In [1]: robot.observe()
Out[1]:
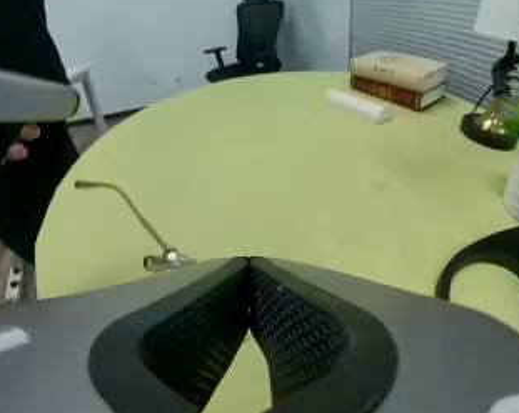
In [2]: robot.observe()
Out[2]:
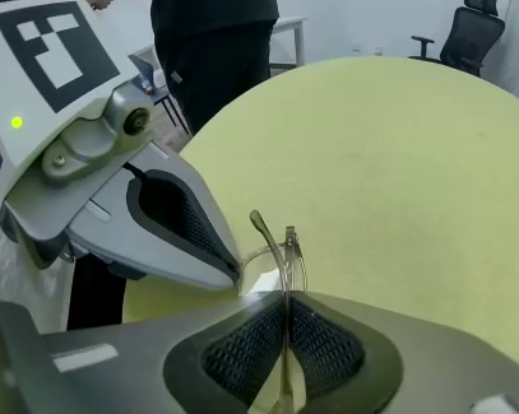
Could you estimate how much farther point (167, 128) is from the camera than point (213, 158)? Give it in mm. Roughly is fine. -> 1657
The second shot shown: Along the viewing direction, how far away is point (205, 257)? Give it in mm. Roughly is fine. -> 121
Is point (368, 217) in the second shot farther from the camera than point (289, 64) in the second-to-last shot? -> Nope.
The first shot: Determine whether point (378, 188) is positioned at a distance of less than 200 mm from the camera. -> Nope.
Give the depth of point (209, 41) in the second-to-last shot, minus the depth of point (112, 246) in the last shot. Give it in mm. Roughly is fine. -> 1970
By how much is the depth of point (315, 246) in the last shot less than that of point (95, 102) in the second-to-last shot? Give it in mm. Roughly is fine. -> 1204
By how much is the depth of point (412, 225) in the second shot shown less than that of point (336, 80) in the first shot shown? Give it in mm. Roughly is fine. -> 591
